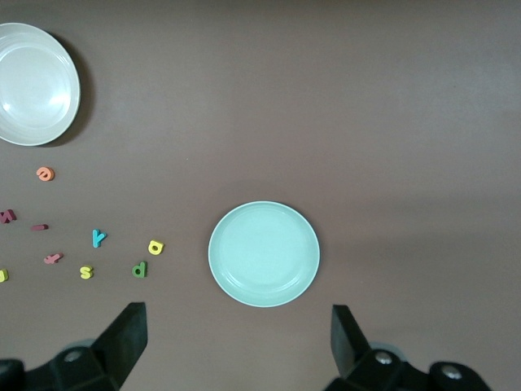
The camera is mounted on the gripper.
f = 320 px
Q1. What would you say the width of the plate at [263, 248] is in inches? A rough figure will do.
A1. 8 in

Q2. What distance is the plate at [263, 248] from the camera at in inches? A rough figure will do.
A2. 23 in

